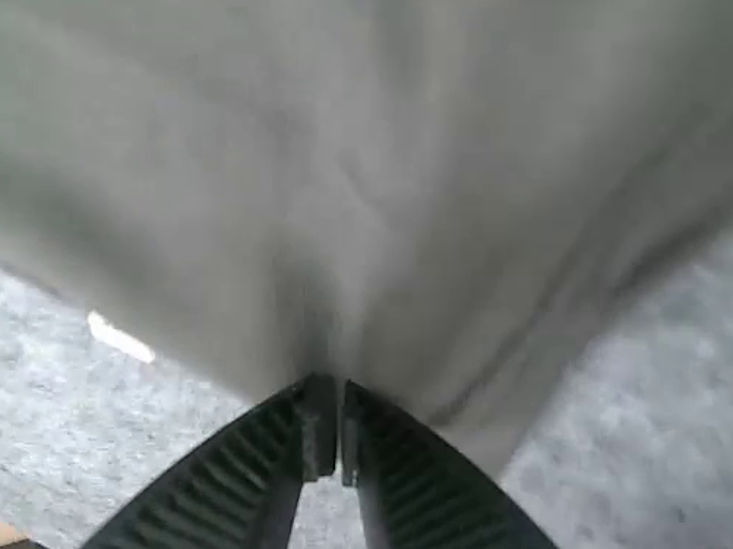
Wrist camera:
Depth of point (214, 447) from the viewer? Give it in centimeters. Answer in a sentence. The range from the camera to point (214, 447) is 10.7 cm.
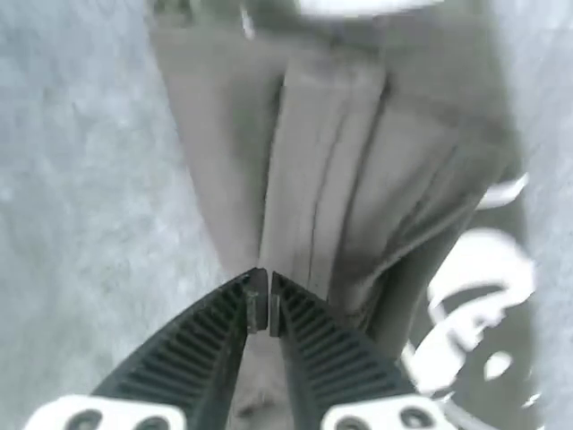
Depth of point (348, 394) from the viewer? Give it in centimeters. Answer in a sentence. The range from the camera to point (348, 394) is 8.2 cm.
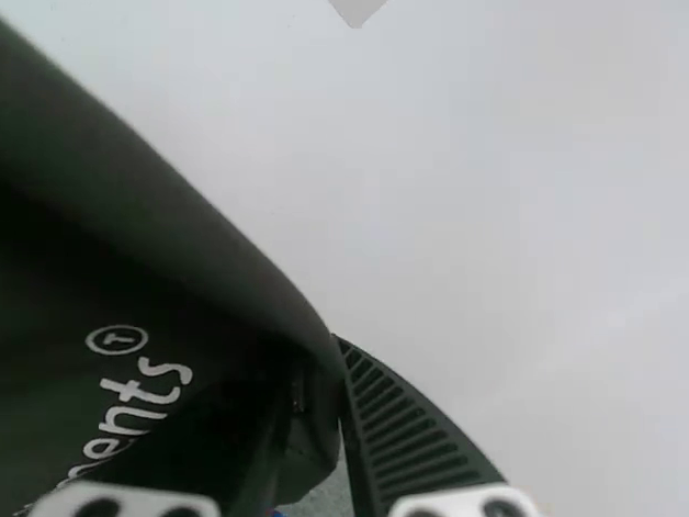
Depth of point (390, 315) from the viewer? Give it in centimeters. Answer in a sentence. The range from the camera to point (390, 315) is 63.4 cm.
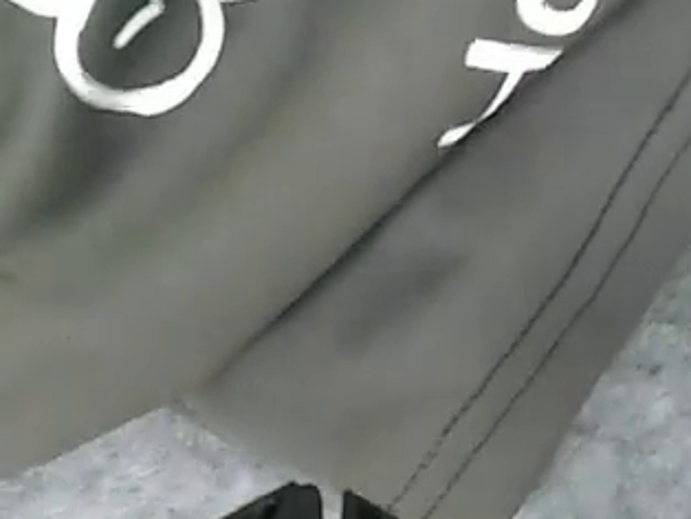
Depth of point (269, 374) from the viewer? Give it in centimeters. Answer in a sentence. The range from the camera to point (269, 374) is 18.0 cm.
